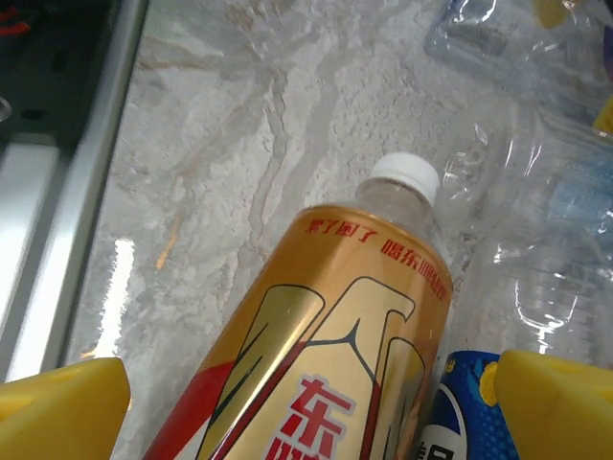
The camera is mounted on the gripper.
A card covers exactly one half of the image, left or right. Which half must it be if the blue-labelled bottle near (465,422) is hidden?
Right

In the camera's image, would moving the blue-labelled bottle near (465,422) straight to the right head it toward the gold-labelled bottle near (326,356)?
No

